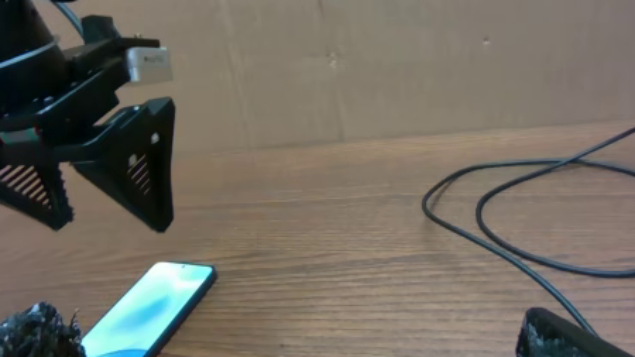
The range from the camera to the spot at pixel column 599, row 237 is 377 millimetres.
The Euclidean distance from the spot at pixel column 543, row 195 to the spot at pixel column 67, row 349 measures 441 millimetres.
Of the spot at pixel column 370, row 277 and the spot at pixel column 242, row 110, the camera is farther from the spot at pixel column 242, row 110.
